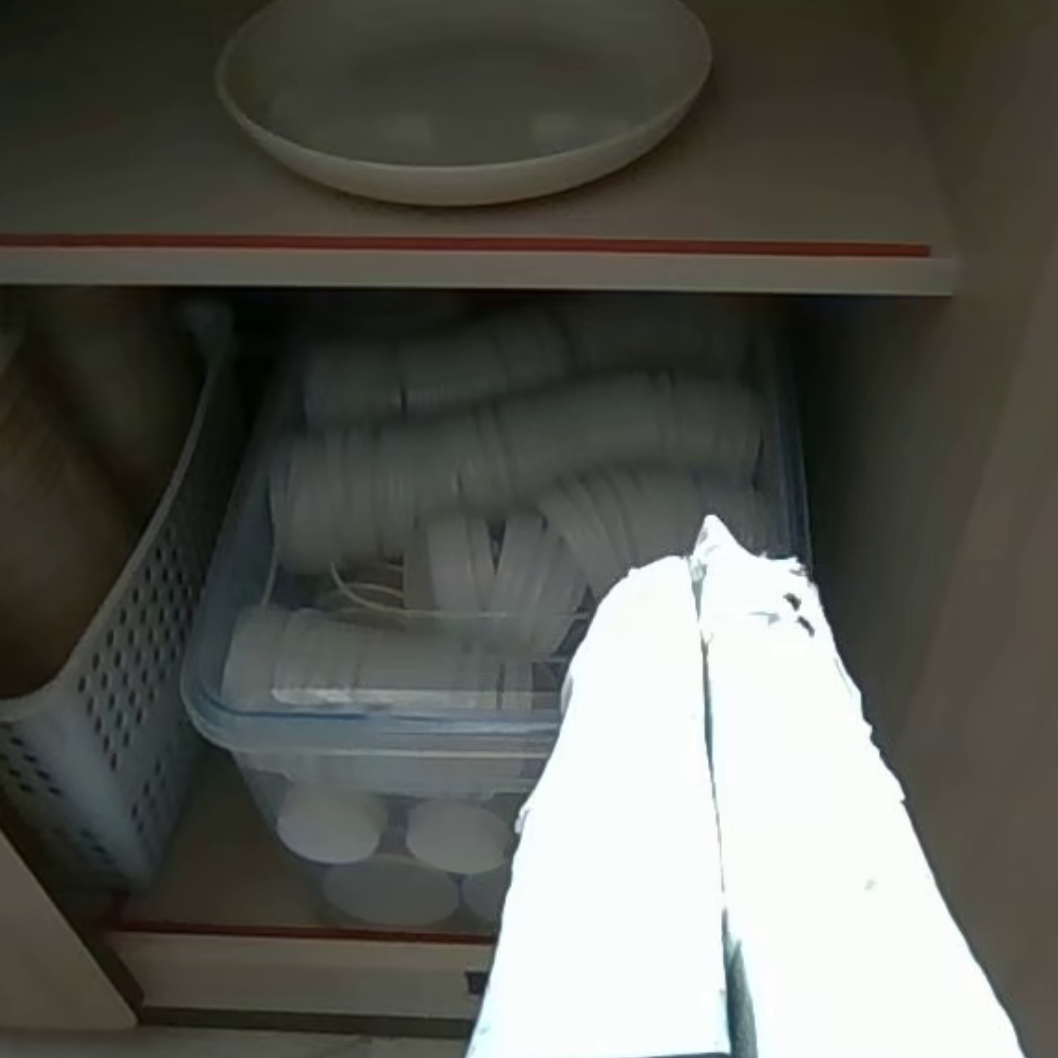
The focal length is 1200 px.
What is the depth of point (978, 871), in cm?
39.6
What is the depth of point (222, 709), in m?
0.549
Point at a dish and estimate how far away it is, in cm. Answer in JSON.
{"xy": [441, 93], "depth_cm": 52.3}
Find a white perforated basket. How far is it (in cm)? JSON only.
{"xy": [86, 744], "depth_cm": 61.8}
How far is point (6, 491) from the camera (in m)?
0.575
